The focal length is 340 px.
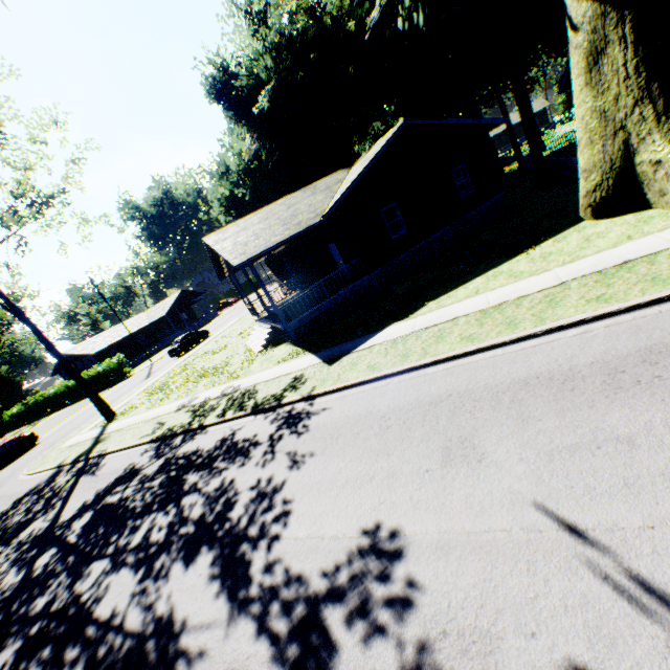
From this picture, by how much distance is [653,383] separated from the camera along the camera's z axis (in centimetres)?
473

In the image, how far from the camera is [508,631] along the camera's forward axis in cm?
314

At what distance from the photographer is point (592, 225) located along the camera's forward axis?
36.6ft

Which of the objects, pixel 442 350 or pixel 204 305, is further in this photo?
pixel 204 305

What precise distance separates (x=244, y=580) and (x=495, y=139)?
317ft

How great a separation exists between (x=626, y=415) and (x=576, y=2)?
464 inches

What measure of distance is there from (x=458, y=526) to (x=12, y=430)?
252 ft

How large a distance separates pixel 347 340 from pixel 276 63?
26.7m

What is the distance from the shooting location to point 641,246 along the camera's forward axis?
812 centimetres

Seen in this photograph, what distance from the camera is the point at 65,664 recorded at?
17.8 feet

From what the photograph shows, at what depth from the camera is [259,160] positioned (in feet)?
90.7

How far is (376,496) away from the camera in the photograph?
5.36 metres

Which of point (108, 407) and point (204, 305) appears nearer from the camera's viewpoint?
point (108, 407)

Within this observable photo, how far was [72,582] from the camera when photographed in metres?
7.38

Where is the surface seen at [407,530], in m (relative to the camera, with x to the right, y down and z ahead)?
(0.99, 2.66, 4.57)

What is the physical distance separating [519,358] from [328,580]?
17.2 feet

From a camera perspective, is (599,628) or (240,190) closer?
(599,628)

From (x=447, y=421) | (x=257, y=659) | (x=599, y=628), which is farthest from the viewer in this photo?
(x=447, y=421)

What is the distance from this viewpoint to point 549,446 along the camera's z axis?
15.3 feet

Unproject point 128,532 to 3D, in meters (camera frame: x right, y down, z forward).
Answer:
(-5.02, 4.80, 8.14)

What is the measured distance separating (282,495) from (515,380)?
4.95m

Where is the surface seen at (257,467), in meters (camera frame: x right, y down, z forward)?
(-1.84, 3.13, 7.91)

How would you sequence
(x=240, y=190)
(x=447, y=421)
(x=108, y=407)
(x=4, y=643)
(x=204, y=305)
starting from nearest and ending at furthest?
(x=447, y=421) < (x=4, y=643) < (x=108, y=407) < (x=240, y=190) < (x=204, y=305)
